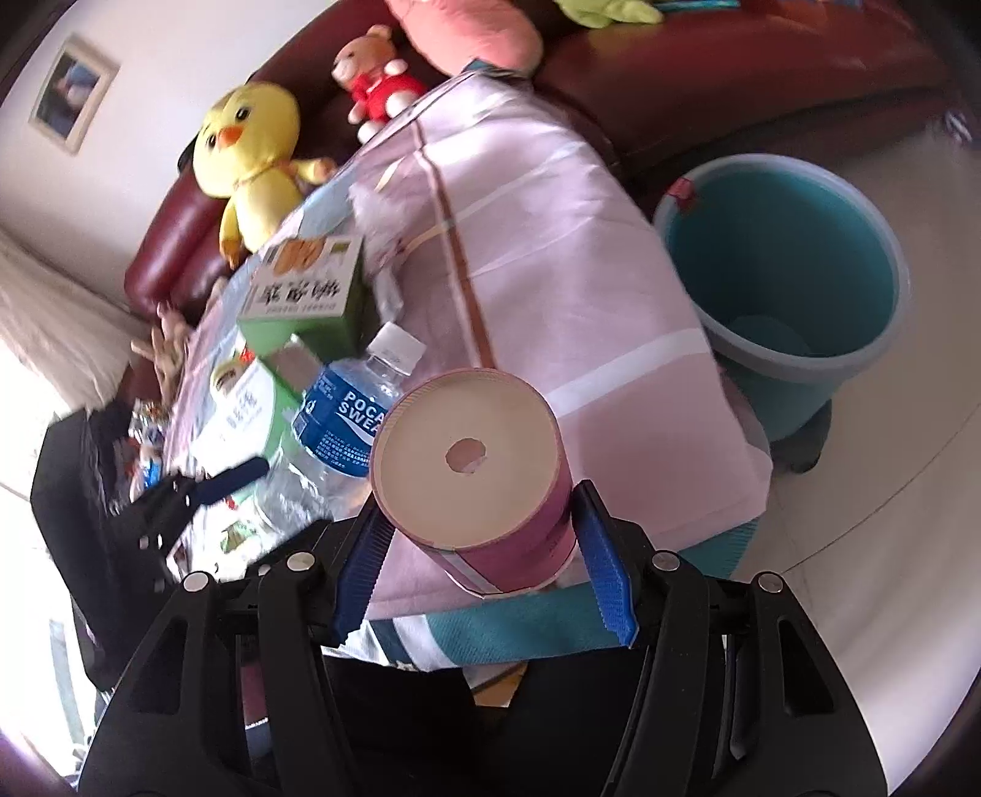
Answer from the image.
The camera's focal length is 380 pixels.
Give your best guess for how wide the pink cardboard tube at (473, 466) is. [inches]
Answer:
~2.0 inches
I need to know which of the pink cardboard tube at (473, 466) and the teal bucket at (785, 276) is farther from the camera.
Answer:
the teal bucket
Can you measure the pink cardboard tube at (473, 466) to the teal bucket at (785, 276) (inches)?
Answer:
~17.8 inches
